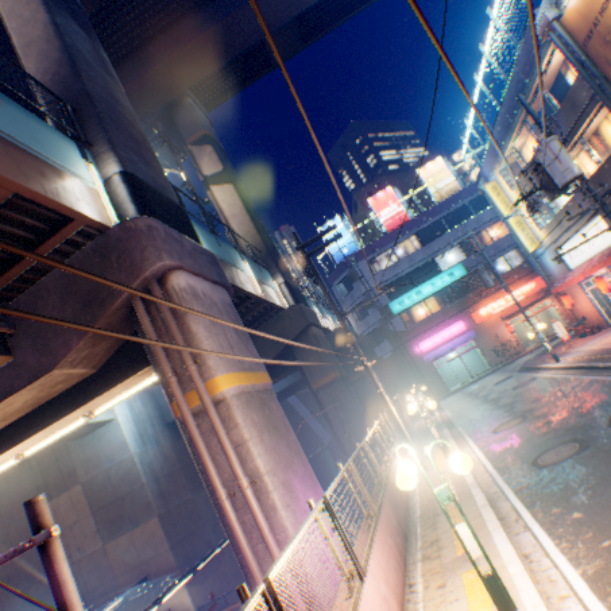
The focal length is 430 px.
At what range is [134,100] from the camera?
25645mm

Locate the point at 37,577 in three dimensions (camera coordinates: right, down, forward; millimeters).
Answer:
(-12529, 12787, 20740)

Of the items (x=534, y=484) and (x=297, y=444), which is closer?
(x=534, y=484)

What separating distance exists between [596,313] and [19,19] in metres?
29.0

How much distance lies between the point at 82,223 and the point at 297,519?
25.9 feet

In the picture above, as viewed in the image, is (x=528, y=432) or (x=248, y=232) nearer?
(x=528, y=432)

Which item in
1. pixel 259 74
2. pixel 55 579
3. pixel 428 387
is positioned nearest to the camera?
pixel 55 579

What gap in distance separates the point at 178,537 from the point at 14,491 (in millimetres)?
8700

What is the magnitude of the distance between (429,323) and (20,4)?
34923 mm

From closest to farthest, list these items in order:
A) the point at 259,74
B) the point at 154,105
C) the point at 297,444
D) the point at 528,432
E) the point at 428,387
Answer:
the point at 297,444, the point at 528,432, the point at 154,105, the point at 259,74, the point at 428,387

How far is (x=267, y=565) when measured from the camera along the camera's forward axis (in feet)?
29.0

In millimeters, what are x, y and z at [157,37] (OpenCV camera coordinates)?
(-8232, -14987, 24519)

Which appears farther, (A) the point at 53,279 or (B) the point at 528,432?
(B) the point at 528,432

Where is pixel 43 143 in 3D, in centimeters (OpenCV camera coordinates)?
(-552, -342, 939)

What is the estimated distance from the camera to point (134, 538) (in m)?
19.8

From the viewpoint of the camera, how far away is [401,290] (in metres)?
41.4

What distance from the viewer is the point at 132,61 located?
81.2 feet

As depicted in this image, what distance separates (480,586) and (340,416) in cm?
1479

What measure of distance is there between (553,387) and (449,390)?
21.7 meters

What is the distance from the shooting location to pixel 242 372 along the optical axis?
10536 mm

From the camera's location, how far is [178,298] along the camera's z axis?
1010 cm

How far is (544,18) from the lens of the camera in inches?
595

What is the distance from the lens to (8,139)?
27.4 feet
